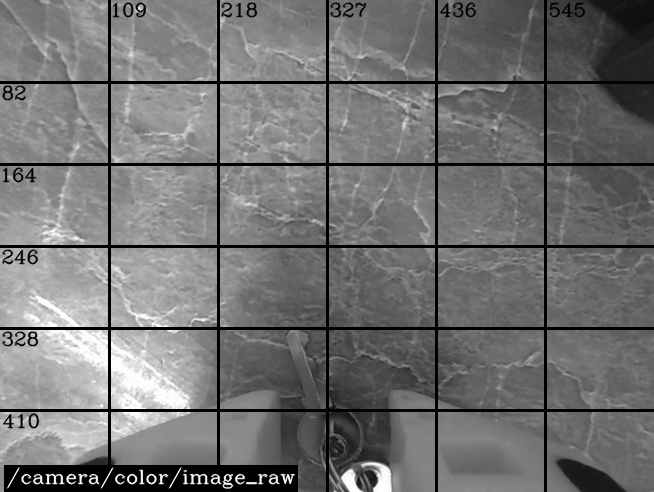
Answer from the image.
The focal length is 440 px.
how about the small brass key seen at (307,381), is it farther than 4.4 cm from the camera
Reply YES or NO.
YES
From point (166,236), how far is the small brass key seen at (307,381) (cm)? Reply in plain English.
I get 4.2 cm.
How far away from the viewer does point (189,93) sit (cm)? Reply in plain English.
8.9 cm from the camera.
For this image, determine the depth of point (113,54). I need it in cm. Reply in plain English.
Estimated at 8.8 cm.
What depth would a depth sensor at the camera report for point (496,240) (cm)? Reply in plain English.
It's roughly 9.1 cm from the lens.
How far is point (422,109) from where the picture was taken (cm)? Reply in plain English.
8.9 cm.
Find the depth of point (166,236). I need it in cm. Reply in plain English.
Approximately 9.1 cm.
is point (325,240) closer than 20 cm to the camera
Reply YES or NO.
YES
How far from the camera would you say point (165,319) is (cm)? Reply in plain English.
It's about 9.2 cm away.
